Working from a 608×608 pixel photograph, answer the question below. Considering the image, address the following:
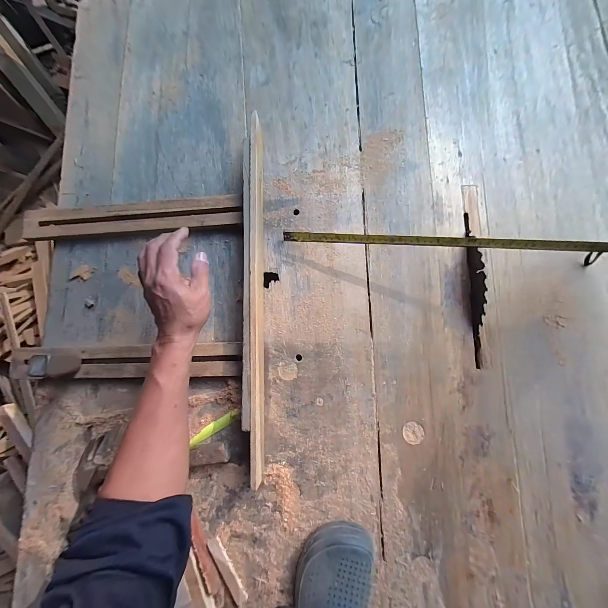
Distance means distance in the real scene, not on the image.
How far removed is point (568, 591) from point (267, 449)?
1.601 ft

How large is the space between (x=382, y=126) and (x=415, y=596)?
0.794 metres

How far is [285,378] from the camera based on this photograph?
1.561 feet

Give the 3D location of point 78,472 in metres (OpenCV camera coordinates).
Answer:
(-0.406, 0.304, 0.491)

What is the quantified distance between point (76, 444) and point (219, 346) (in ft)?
1.100

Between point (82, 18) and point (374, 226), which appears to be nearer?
point (374, 226)

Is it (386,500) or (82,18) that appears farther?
(82,18)

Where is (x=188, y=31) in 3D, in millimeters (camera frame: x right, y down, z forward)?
(-244, -575, 574)

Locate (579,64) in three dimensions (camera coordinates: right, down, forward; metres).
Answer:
(0.519, -0.452, 0.513)

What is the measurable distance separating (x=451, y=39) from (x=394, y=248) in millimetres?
448

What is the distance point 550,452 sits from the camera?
0.427 m

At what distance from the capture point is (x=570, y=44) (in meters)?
0.520

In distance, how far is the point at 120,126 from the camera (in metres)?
0.567

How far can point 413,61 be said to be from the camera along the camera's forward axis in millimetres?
538

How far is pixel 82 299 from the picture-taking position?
53.2cm

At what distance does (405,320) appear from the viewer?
468 mm

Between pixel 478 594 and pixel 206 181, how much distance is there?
823 mm

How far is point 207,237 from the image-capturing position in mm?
513

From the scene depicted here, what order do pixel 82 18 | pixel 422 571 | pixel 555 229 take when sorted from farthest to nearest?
pixel 82 18
pixel 555 229
pixel 422 571

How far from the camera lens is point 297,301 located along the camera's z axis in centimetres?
48.8

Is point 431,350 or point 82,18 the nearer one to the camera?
point 431,350

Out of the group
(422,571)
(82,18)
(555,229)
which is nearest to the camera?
(422,571)

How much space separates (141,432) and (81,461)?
0.308 meters
